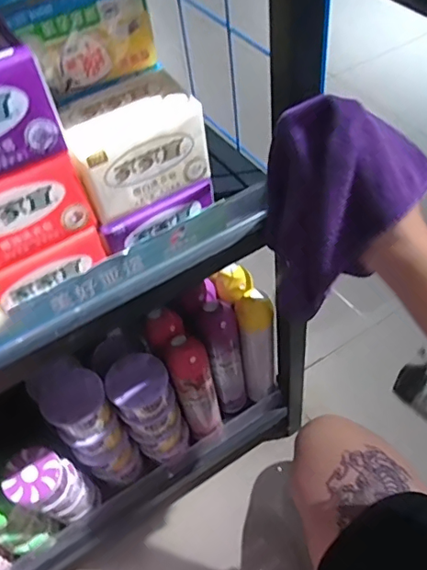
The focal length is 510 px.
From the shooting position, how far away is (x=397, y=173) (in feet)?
1.124

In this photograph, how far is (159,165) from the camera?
41.5 cm

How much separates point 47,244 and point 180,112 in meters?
0.140

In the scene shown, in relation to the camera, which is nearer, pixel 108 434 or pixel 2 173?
pixel 2 173

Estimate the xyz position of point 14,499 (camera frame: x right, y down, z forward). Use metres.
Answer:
(-0.231, 0.250, 0.592)

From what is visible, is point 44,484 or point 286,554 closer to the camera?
point 44,484

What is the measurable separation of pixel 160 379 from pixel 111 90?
1.087ft

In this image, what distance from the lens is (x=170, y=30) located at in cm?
64.2

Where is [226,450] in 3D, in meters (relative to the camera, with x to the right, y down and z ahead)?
(0.021, 0.274, 0.824)

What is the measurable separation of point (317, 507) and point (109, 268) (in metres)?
0.403

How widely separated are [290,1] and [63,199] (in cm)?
21.4

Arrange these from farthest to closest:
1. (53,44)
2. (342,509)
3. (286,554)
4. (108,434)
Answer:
(286,554) → (108,434) → (342,509) → (53,44)

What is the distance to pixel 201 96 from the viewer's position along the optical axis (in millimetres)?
664

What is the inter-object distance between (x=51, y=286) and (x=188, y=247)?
0.405ft

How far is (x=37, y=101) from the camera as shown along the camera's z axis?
13.32 inches

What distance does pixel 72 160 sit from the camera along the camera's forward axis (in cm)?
37.6

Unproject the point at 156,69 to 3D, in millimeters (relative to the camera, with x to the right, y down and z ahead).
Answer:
(-45, -172, 444)

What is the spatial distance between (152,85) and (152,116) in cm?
3.6

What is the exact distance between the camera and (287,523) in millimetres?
806

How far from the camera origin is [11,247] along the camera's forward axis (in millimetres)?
386

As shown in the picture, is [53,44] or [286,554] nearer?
[53,44]

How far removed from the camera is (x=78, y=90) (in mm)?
421

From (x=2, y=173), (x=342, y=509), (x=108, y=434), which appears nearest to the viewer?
(x=2, y=173)
